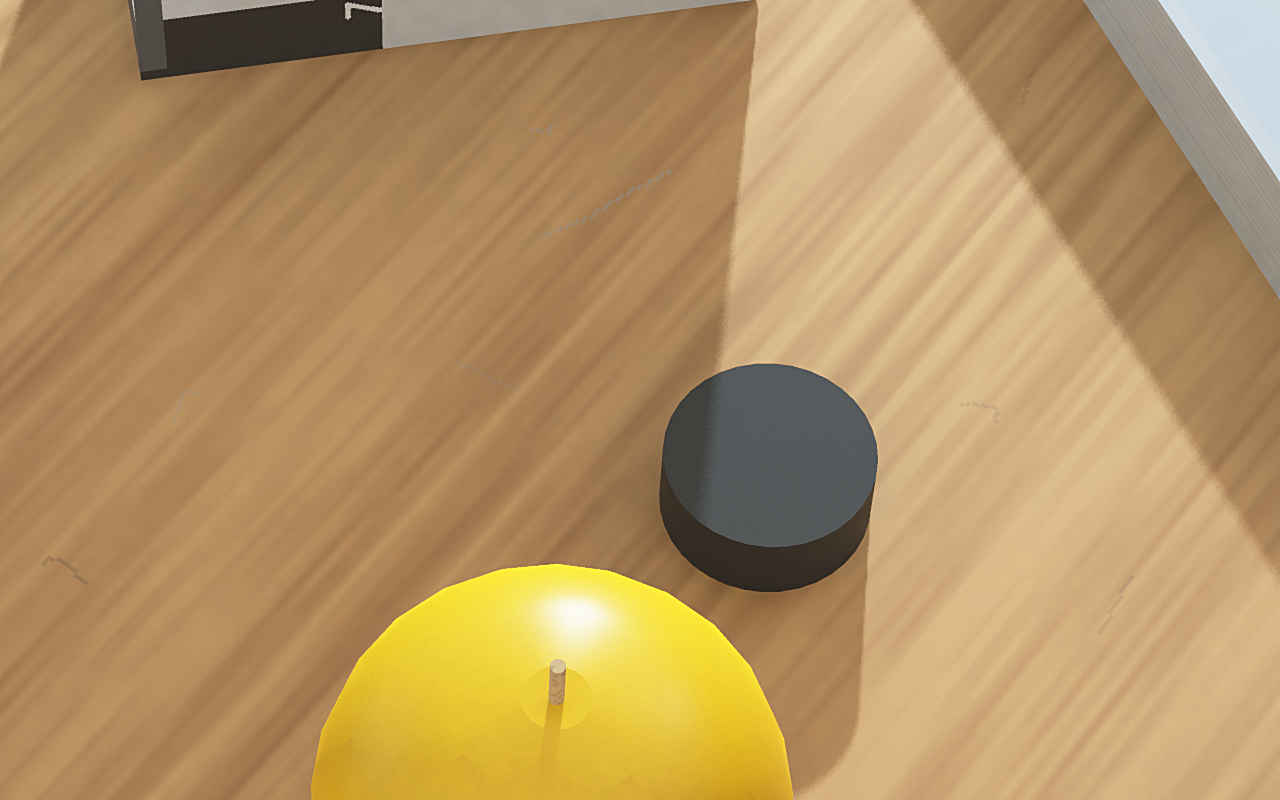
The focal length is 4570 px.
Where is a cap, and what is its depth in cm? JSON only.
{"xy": [767, 477], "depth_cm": 79.1}
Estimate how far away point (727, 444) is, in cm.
79.5
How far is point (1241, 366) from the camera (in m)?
0.826
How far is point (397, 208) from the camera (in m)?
0.838
